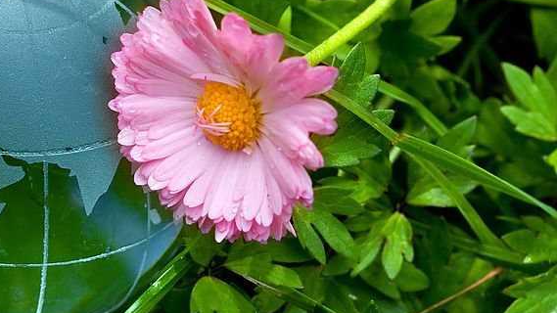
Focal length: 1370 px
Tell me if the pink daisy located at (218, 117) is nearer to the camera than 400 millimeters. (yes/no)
Yes
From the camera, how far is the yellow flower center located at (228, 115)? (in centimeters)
Approximately 20.7 centimeters
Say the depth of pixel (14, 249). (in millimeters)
Approximately 211 millimeters
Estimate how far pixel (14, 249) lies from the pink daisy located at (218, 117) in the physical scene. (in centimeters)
Approximately 3.7 centimeters
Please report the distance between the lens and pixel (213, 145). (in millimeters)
Approximately 211 millimeters
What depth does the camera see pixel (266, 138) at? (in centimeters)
Approximately 20.6 centimeters
